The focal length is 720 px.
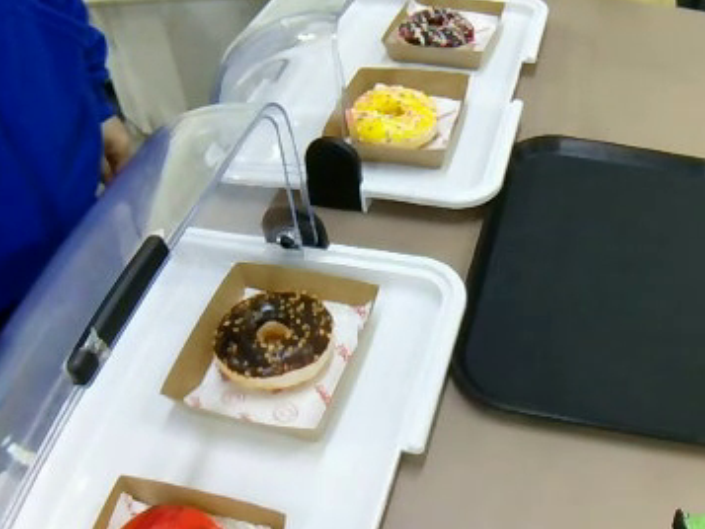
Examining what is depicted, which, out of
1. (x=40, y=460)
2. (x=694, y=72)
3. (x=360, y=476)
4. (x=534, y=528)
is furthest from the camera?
(x=694, y=72)

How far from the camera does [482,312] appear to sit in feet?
1.905

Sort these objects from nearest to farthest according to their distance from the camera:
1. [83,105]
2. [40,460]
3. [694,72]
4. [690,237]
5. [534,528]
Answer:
[40,460] → [534,528] → [690,237] → [83,105] → [694,72]

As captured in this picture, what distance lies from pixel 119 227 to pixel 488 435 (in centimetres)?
29.2

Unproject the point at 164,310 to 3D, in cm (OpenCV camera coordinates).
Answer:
(-16.5, 3.9, 61.4)

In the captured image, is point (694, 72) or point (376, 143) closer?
point (376, 143)

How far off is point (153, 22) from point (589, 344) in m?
1.097

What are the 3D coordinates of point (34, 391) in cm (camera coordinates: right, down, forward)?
(-16.8, 6.4, 34.8)

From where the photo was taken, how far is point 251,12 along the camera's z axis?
121.9 cm

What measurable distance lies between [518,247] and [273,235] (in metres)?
0.217

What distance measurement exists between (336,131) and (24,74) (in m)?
0.321

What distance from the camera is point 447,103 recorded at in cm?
78.4

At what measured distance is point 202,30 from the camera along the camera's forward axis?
1287mm

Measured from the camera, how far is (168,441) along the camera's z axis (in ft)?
1.715

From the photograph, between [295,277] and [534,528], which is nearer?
[534,528]

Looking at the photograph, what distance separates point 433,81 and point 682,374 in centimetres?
44.4

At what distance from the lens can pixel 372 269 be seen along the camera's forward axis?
60.3cm

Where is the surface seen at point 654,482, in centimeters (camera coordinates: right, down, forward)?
(21.2, 15.2, 45.7)

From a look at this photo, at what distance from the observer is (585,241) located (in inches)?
24.66

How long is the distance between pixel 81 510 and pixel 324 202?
0.354 metres

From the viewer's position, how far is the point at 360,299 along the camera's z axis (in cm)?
58.3

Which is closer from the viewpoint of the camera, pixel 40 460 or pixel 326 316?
pixel 40 460

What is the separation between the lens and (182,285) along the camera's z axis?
632 mm
